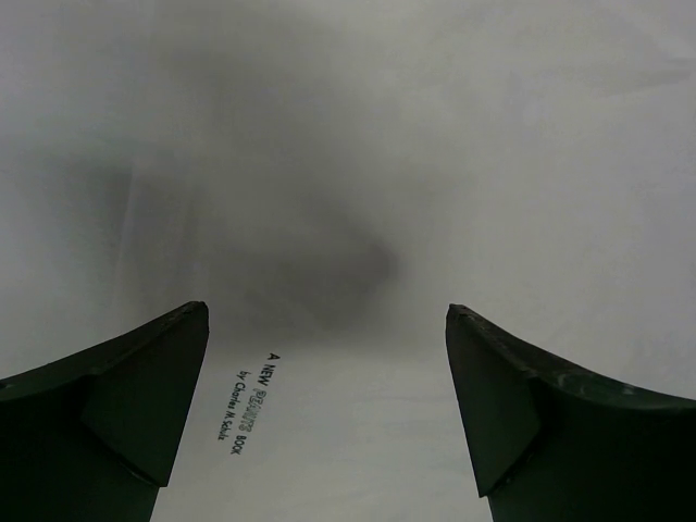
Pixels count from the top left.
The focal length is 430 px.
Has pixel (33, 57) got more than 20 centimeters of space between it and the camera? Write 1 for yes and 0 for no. 0
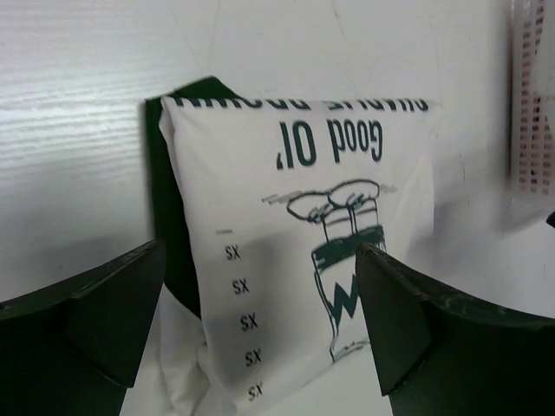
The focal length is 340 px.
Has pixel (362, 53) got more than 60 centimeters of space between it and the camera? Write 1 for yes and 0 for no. 0
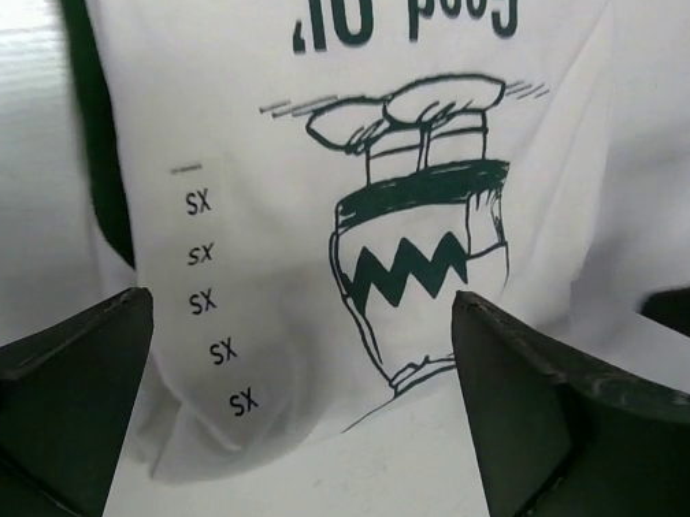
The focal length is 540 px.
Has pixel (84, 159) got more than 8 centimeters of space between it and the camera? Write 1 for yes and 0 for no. 1
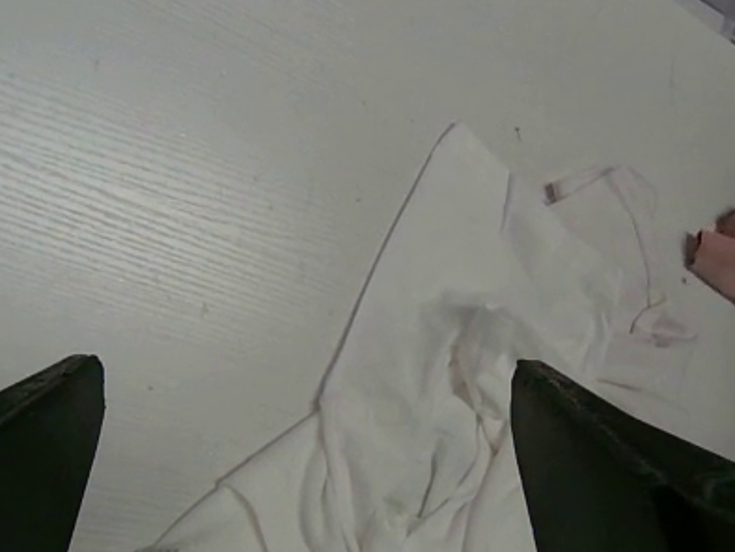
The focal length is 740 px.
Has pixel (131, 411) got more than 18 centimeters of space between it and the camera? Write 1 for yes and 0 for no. 1
